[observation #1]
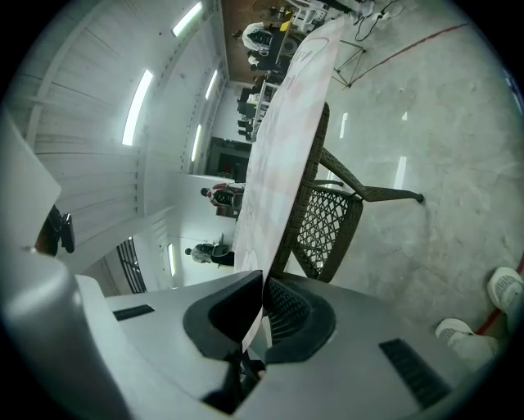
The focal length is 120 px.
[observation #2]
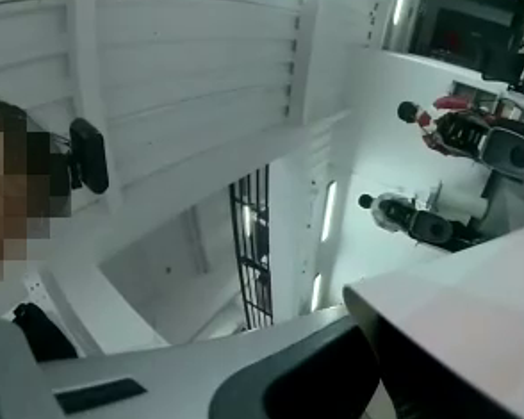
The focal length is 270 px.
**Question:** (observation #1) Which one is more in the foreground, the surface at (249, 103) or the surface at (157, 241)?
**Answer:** The surface at (249, 103).

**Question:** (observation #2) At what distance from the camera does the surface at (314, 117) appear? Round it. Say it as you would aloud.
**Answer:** Three hundred twenty-six centimetres.

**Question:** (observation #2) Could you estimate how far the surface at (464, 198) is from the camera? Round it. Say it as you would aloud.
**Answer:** Two hundred ninety-seven centimetres.

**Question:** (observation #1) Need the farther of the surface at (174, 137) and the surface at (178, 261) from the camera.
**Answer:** The surface at (178, 261).

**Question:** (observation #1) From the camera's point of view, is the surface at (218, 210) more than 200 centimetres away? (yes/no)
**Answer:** Yes.

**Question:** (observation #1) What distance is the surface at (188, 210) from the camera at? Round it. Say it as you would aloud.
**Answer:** Three hundred twenty-nine centimetres.

